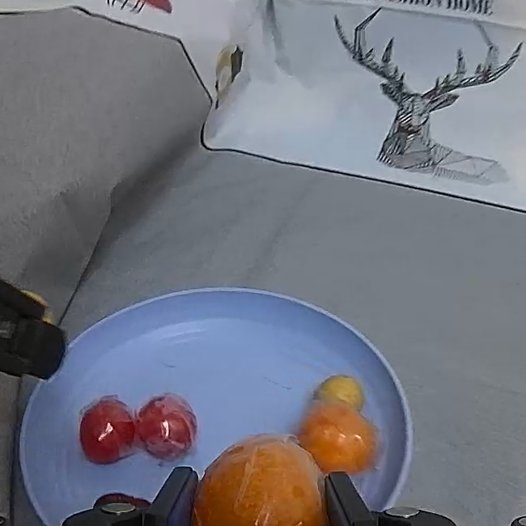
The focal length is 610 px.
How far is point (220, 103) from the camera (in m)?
0.563
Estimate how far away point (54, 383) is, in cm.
32.7
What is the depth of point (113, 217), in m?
0.426
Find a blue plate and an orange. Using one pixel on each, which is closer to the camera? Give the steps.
Blue plate: pixel (247, 357), depth ~ 35.8 cm
Orange: pixel (260, 506), depth ~ 12.1 cm
Depths: 12.1 < 35.8
Answer: orange
